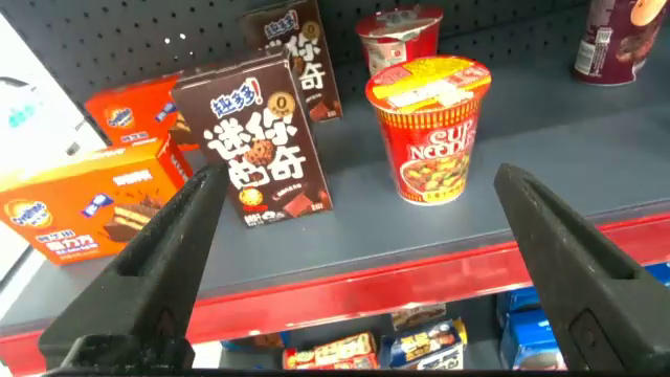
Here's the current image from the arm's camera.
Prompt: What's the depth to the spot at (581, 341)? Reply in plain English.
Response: It's about 0.080 metres away.

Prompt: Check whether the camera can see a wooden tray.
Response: no

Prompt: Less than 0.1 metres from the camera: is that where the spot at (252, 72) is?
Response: no

